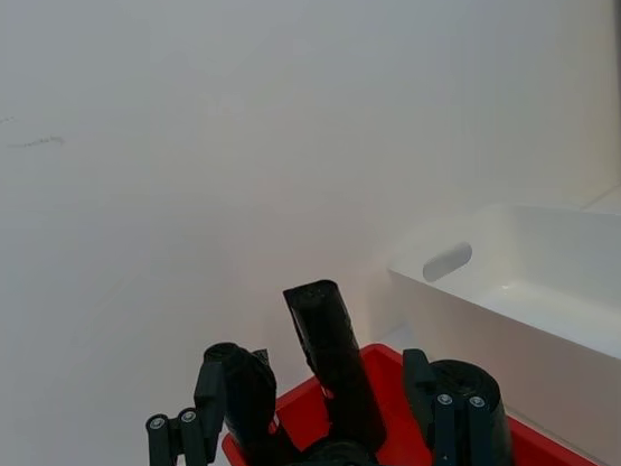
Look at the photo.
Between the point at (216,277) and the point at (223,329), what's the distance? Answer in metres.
0.059 m.
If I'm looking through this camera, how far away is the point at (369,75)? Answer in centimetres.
50.3 cm.
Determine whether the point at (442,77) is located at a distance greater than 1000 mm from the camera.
No.
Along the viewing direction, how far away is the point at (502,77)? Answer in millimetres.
601 mm.
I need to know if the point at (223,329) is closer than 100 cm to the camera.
Yes.
